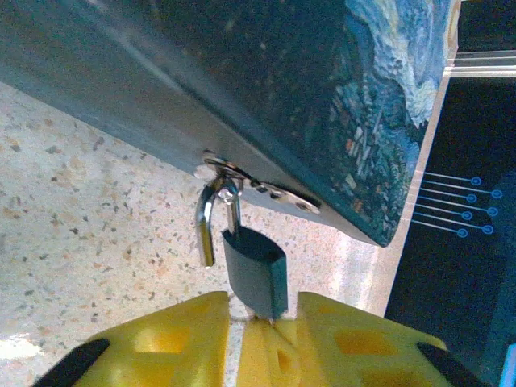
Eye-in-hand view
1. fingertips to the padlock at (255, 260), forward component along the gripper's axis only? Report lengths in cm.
0.6 cm.
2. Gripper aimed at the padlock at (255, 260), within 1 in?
Yep.
